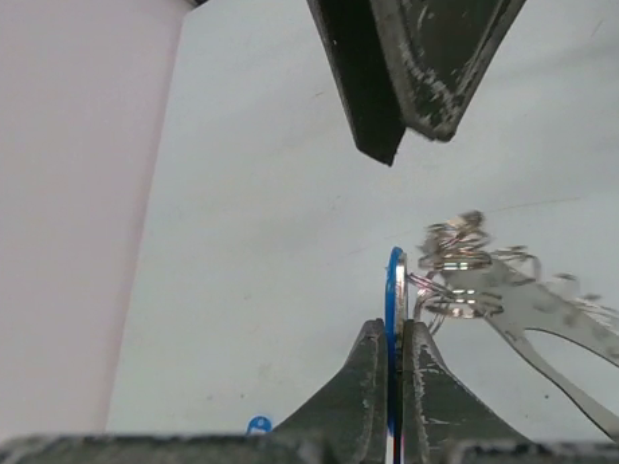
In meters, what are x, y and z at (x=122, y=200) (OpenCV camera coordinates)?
(-0.246, -0.041, 0.834)

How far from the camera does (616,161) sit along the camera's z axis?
40.2 cm

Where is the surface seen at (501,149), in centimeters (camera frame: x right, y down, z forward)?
(16.3, -7.0, 47.6)

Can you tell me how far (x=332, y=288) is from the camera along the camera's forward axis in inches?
22.08

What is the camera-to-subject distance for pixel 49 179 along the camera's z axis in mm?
768

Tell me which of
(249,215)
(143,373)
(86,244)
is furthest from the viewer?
(86,244)

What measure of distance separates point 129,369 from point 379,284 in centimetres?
38.9

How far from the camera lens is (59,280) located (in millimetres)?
757

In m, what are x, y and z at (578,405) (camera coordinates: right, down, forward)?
(0.184, 0.120, 0.369)

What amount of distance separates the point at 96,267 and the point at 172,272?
0.107m

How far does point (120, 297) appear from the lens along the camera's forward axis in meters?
0.807

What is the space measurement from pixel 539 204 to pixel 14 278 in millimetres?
592

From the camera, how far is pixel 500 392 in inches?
16.16

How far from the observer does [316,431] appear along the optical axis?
0.079 metres

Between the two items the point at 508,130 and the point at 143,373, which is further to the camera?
the point at 143,373

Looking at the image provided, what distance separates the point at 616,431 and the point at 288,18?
0.617 meters

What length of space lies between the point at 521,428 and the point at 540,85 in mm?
281

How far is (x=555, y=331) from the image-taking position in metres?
0.396

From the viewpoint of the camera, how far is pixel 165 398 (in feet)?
2.253

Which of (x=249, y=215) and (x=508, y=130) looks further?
(x=249, y=215)

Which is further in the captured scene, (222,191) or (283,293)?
(222,191)

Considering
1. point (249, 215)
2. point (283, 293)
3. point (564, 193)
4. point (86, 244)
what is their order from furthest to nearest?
point (86, 244) > point (249, 215) > point (283, 293) > point (564, 193)
